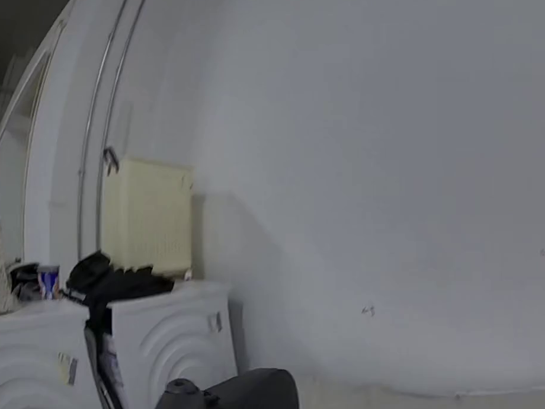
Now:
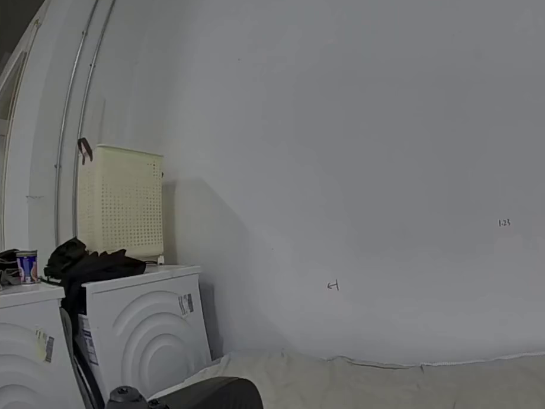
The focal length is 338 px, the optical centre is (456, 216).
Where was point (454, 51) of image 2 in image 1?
[497, 74]
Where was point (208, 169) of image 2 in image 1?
[238, 185]
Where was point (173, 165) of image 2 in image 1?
[202, 178]
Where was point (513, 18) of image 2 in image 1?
out of view
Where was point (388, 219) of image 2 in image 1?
[428, 246]
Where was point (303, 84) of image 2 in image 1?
[340, 102]
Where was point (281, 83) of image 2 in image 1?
[316, 100]
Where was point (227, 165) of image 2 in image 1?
[258, 181]
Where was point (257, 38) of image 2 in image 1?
[291, 51]
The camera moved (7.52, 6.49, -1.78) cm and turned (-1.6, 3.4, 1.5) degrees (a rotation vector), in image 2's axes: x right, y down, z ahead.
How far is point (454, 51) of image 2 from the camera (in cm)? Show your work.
In image 1: (497, 74)
Lens distortion: too large to triangulate
Depth ≈ 118.8 cm
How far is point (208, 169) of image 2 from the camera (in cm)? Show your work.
In image 1: (238, 185)
Lens distortion: too large to triangulate
Depth ≈ 125.8 cm
